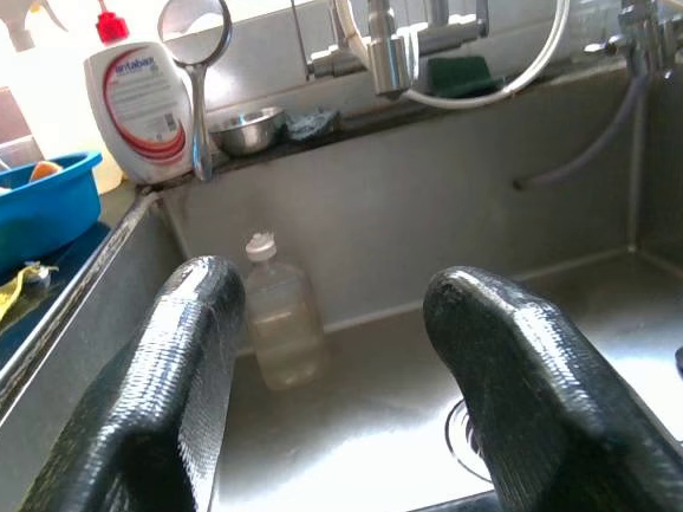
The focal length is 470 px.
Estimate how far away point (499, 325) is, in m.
0.074
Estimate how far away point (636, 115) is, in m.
0.511
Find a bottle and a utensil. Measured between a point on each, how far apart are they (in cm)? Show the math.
Bottle: at (285, 326), depth ≈ 50.3 cm
Utensil: at (246, 134), depth ≈ 48.5 cm
Difference across the image ≈ 20.5 cm
Depth difference = 50.3 - 48.5 = 1.8 cm
Total distance = √(difference across the image² + depth difference²) = √(20.5² + 1.8²) = 20.6 cm
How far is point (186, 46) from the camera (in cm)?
48.7
